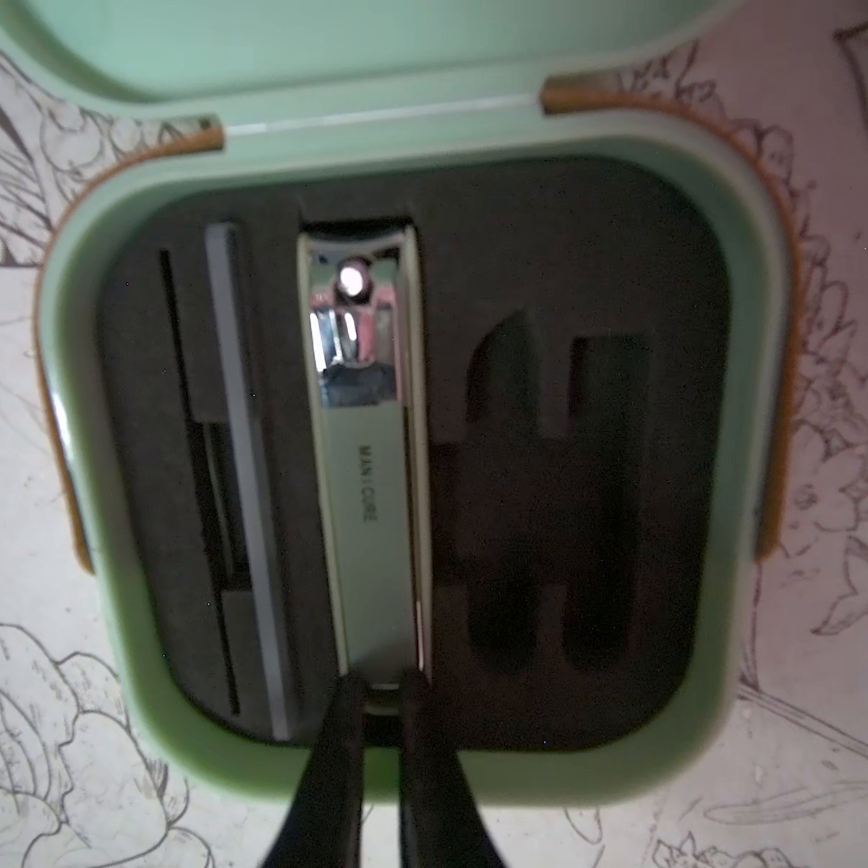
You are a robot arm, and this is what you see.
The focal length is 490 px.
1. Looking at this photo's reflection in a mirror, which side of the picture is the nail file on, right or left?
Right.
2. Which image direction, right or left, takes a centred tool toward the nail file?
Left.
